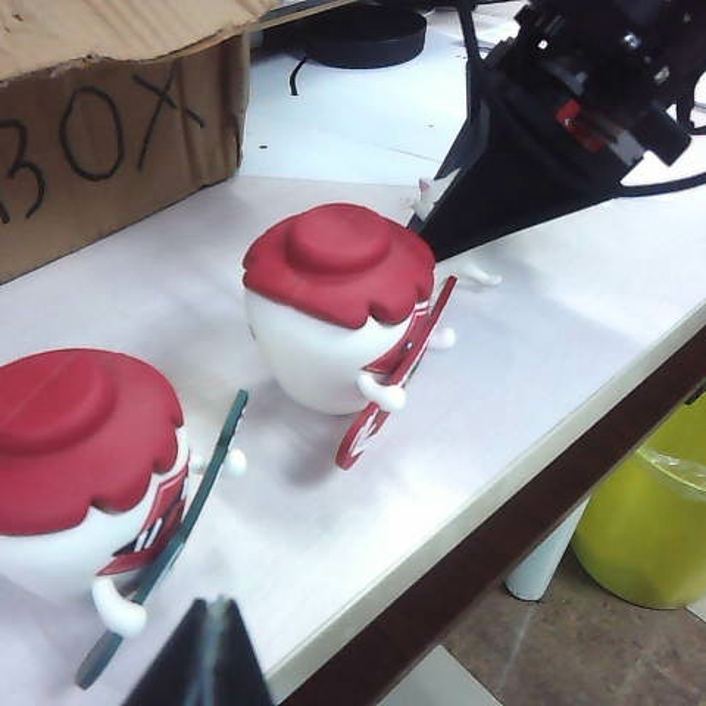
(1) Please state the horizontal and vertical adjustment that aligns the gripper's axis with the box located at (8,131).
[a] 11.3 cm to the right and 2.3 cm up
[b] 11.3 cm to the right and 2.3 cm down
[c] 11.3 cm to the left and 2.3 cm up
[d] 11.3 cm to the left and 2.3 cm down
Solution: [c] 11.3 cm to the left and 2.3 cm up
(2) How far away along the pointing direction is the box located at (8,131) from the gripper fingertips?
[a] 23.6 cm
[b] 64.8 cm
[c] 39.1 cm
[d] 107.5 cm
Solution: [a] 23.6 cm
